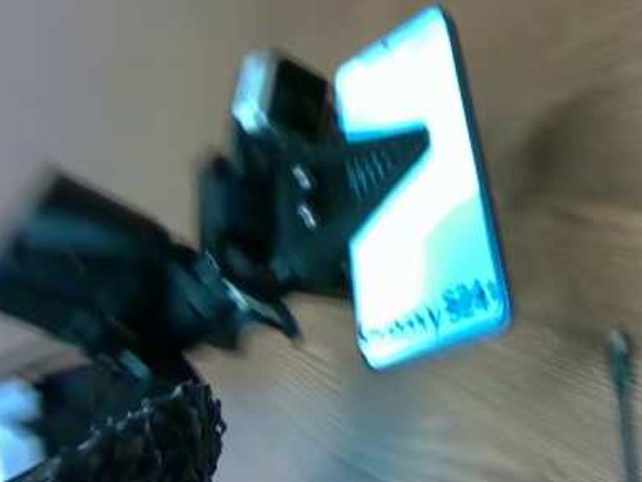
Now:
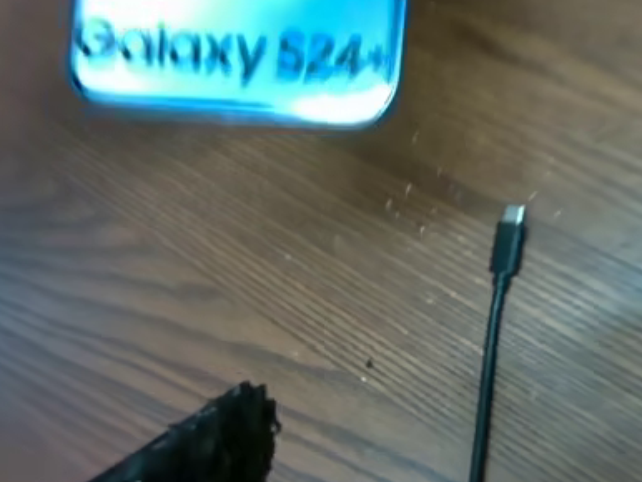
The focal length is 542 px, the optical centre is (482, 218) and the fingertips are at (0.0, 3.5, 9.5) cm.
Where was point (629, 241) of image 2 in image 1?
out of view
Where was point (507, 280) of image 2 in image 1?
[622, 386]
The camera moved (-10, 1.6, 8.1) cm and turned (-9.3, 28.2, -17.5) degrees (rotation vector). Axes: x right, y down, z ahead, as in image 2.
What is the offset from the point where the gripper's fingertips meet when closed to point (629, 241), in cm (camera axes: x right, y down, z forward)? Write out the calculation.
Match in image 1: out of view, so can't triangulate
Estimated depth ~ 20.4 cm
Right of the camera = (x - centre x) * depth / focal length = (629 - 482) * 20.4 / 542 = 5.5 cm
Down from the camera = (y - centre y) * depth / focal length = (241 - 218) * 20.4 / 542 = 0.9 cm
Offset = (right, down, depth) - fingertips = (5.5, 0.9, 20.4) - (0.0, 3.5, 9.5) = (5.5, -2.6, 10.9) cm
Would the fingertips close on that exact spot? no
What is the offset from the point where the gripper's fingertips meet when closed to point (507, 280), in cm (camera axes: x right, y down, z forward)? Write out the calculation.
Match in image 1: (622, 386)
Lens distortion: small
With the camera's turn undone = (622, 386) rotated by (9.3, -28.2, 17.5) degrees = (310, 287)
Shift in x = 310 - 507 = -197 px
Pixels from centre = 310 - 482 = -172 px
Depth = (focal length * move right - pixels from centre * move ahead) / shift = (542 * (-10) - (-172) * 8.1) / (-197) = (-5420 - (-1393.2)) / (-197) = -4026.8 / (-197) = 20.4 cm
Right of the camera = (x - centre x) * depth / focal length = (507 - 482) * 20.4 / 542 = 0.9 cm
Down from the camera = (y - centre y) * depth / focal length = (280 - 218) * 20.4 / 542 = 2.3 cm
Offset = (right, down, depth) - fingertips = (0.9, 2.3, 20.4) - (0.0, 3.5, 9.5) = (0.9, -1.2, 10.9) cm
Would the fingertips close on that exact spot? no
